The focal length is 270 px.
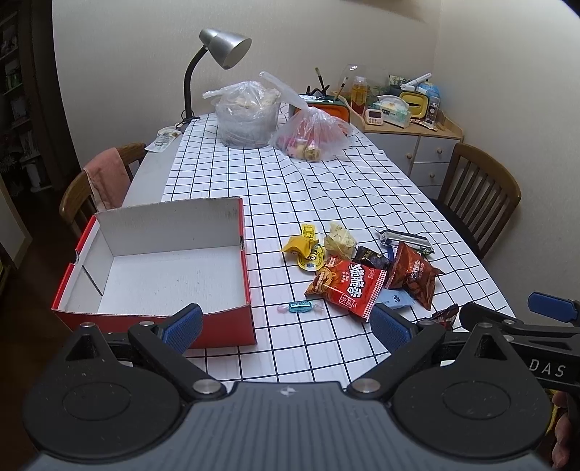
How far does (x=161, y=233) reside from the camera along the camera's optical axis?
45.5 cm

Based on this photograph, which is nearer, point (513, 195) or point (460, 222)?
point (513, 195)

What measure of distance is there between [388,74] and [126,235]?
1.317 metres

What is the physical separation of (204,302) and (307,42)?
1.112 metres

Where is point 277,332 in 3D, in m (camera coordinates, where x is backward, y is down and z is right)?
(-0.379, 0.132, -0.013)

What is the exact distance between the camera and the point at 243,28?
33.11 inches

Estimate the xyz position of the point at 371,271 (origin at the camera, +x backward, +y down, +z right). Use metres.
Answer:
(-0.423, 0.048, 0.137)

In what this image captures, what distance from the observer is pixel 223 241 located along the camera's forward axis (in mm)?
495

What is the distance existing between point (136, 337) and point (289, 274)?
0.385 metres

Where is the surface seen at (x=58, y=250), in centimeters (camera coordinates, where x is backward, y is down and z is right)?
(-141.5, 6.8, -162.5)

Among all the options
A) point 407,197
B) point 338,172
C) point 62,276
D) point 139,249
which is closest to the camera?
point 139,249

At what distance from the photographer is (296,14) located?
0.840 metres

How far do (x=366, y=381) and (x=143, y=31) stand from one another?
125.9cm

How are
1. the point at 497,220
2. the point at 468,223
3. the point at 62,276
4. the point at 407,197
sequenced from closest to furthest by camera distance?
the point at 407,197 → the point at 497,220 → the point at 468,223 → the point at 62,276

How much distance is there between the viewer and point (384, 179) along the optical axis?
0.709 metres

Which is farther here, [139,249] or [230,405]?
[139,249]

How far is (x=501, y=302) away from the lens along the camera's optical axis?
1.333 ft

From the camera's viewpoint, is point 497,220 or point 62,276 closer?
point 497,220

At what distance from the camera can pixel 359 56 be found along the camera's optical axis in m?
1.011

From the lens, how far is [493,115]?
2.706 feet

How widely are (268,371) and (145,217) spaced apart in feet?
1.064

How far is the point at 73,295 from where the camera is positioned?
0.980 feet

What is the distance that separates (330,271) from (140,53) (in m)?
1.116
